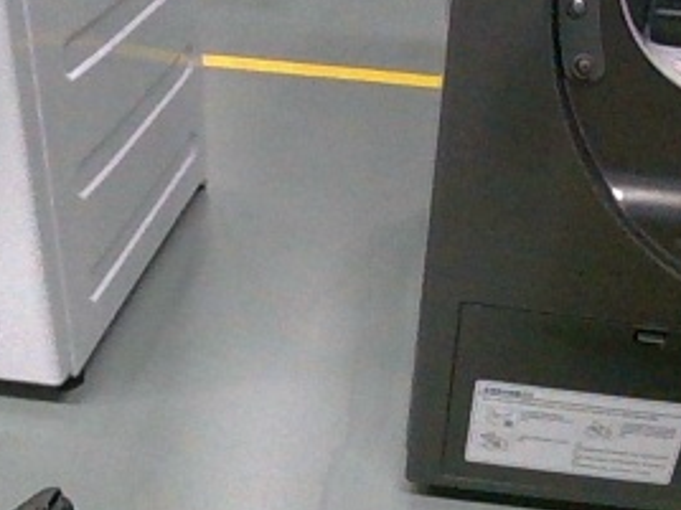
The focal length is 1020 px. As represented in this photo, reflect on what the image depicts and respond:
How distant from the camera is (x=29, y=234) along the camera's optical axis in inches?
34.89

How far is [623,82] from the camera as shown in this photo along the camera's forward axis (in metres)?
0.68

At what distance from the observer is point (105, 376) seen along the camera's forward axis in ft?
3.31

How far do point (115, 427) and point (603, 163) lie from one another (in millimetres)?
503

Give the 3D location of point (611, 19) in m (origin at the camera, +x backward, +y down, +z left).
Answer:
(-0.666, -0.153, -0.176)

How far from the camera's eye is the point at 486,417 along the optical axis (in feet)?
2.65

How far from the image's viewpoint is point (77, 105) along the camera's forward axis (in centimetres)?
92.8

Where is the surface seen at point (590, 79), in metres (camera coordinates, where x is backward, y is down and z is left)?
(-0.680, -0.116, -0.167)

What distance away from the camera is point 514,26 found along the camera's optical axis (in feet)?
2.20

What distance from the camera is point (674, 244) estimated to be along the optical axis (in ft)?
2.34

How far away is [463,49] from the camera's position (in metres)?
0.69

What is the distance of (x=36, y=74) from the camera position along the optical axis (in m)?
0.85

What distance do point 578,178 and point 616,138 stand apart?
37 millimetres

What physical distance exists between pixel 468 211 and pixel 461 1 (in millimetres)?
148

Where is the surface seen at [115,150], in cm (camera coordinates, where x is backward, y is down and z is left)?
(-103.3, -10.2, 22.3)
